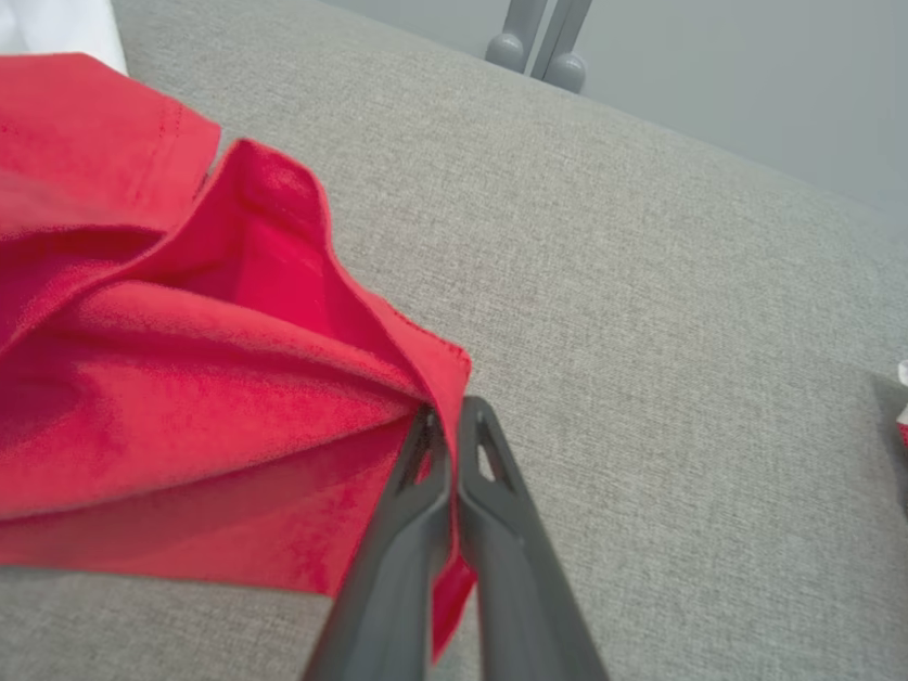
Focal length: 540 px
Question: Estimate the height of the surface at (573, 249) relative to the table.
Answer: 0.0 in

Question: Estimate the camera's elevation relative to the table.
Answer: 6.1 in

